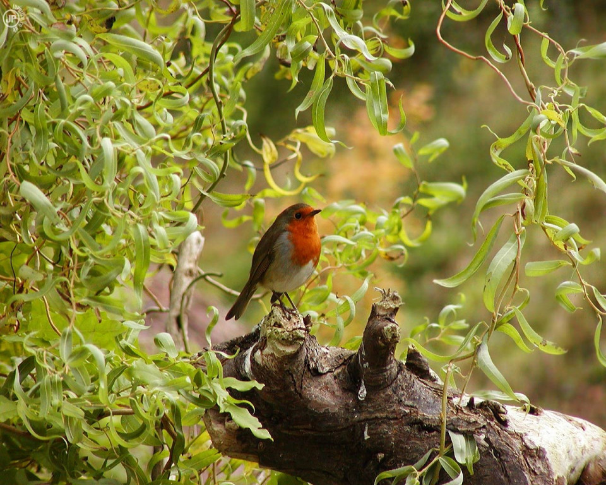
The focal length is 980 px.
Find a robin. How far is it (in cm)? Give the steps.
Pixel: (282, 257)
Edges: (237, 319), (315, 209)
Apparent size = sqrt((315 - 237)^2 + (319 - 209)^2) = 135 px
True size: about 14.9 cm
Distance from the camera = focal length * true size / apparent size = 980 * 14.9 / 135 = 108.2 cm
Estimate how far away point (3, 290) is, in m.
0.768
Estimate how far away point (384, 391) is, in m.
0.800
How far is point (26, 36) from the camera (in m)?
0.720
